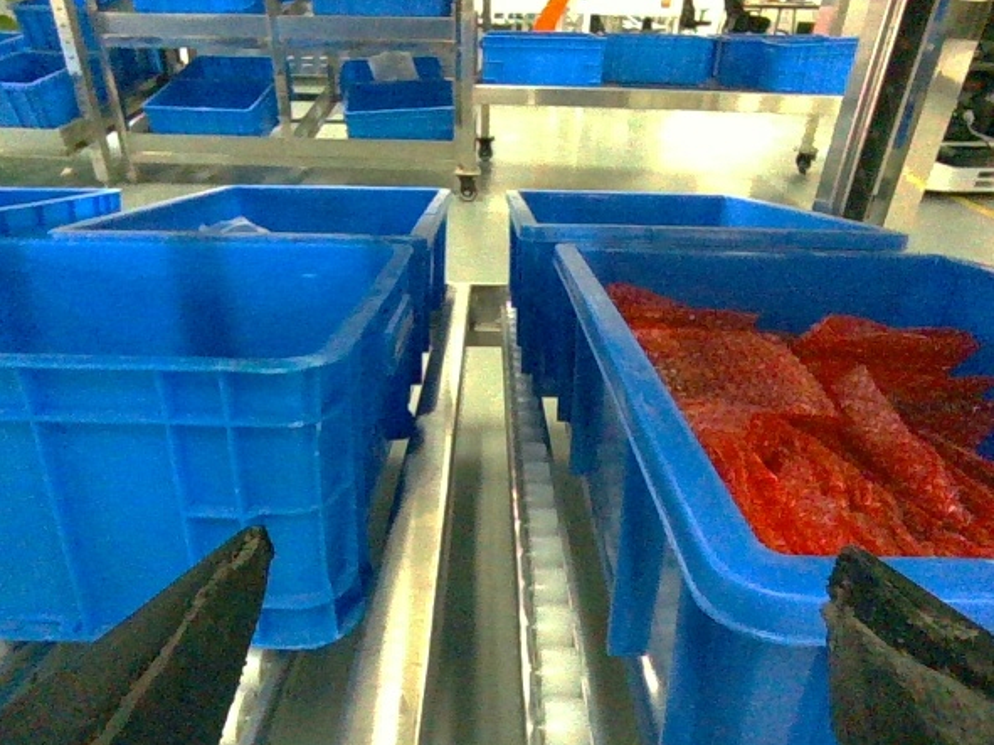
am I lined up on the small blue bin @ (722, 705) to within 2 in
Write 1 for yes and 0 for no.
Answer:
0
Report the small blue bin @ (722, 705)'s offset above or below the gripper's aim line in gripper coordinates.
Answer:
down by 4.5 in
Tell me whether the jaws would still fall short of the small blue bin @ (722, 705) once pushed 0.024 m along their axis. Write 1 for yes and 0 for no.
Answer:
1
